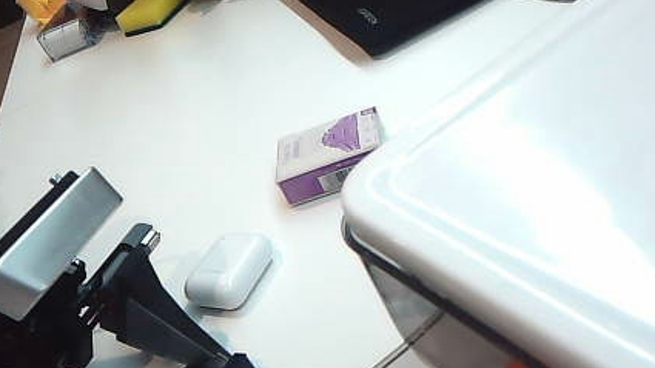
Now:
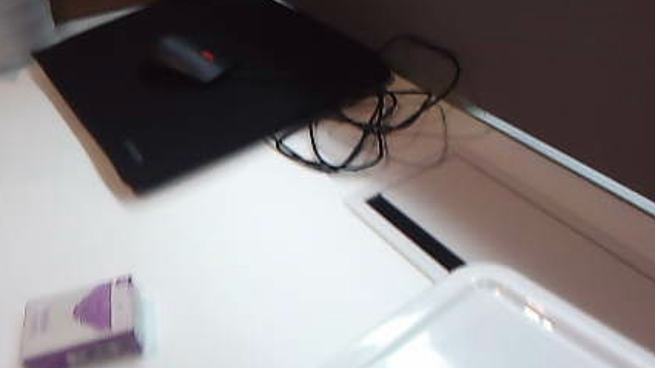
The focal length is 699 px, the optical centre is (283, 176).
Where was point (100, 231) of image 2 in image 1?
[341, 90]
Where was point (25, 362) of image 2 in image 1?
[280, 184]
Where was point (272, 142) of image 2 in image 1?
out of view
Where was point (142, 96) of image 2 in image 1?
out of view
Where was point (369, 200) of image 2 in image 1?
hidden
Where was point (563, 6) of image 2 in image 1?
out of view
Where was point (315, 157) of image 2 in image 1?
out of view
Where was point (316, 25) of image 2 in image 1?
out of view
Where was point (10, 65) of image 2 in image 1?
out of view
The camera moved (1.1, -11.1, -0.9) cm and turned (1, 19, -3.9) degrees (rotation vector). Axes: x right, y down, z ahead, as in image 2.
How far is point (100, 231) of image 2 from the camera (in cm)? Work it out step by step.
In image 1: (341, 90)
Lens distortion: small
With the camera's turn undone = (341, 90) rotated by (-1, -19, 3.9) degrees = (111, 96)
Shift in y = 96 - 231 = -135 px
Pixels from centre = 96 - 176 = -80 px
Depth = (focal length * move down - pixels from centre * move ahead) / shift = (699 * (-11.1) - (-80) * (-0.9)) / (-135) = (-7758.9 - 72) / (-135) = -7830.9 / (-135) = 58.0 cm
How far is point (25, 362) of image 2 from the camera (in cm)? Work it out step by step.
In image 1: (280, 184)
Lens distortion: small
With the camera's turn undone = (280, 184) rotated by (-1, -19, 3.9) degrees = (38, 189)
Shift in y = 189 - 362 = -173 px
Pixels from centre = 189 - 176 = 13 px
Depth = (focal length * move down - pixels from centre * move ahead) / shift = (699 * (-11.1) - 13 * (-0.9)) / (-173) = (-7758.9 - (-11.7)) / (-173) = -7747.2 / (-173) = 44.8 cm
